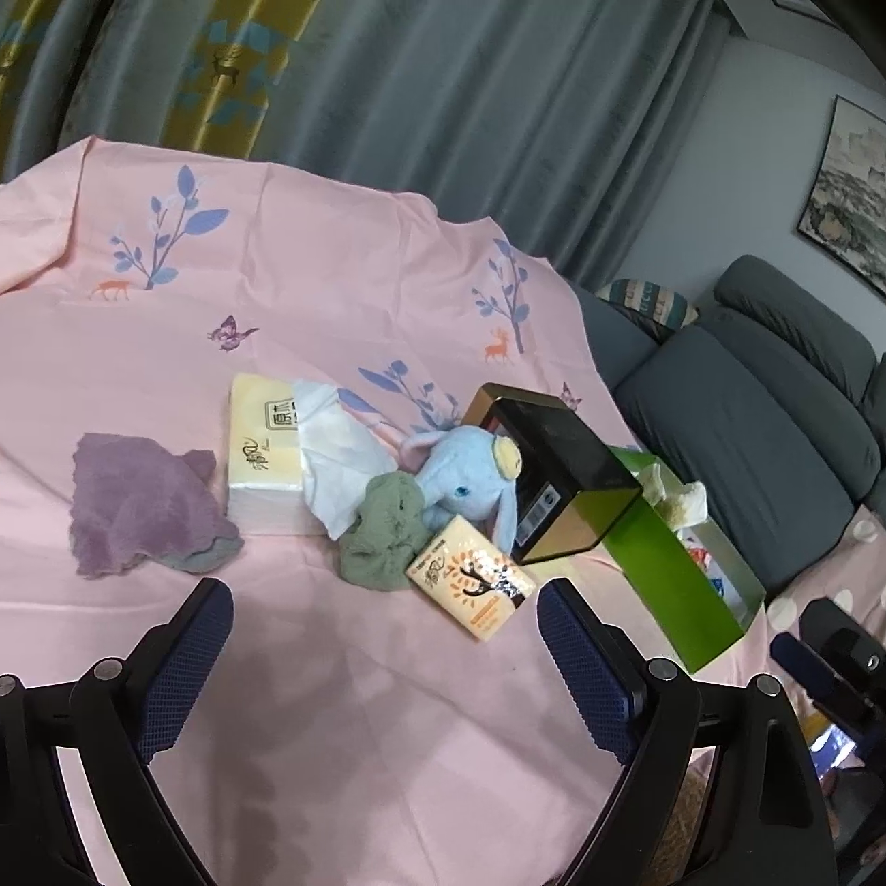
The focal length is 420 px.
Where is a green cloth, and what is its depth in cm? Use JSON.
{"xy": [384, 539], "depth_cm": 23.6}
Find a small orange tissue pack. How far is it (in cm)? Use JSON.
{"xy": [469, 576], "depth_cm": 25.5}
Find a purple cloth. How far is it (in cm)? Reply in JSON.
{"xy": [146, 508], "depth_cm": 21.0}
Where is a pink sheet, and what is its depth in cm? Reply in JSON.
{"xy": [118, 355], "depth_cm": 33.7}
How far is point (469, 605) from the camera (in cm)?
25.3
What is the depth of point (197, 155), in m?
0.46
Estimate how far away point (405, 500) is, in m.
0.26
